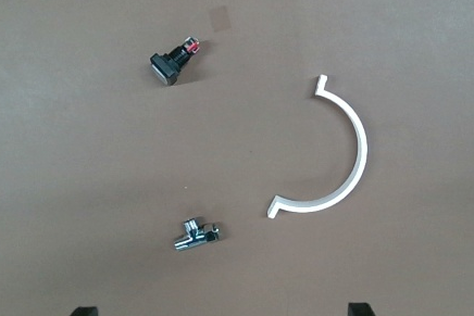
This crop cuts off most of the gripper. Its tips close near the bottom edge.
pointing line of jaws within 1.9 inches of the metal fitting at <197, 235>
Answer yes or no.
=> no
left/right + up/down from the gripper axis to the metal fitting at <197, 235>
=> It's 6.3 centimetres left and 7.6 centimetres down in the gripper's frame.
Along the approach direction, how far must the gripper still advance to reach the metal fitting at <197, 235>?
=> About 38.5 centimetres, forward only.
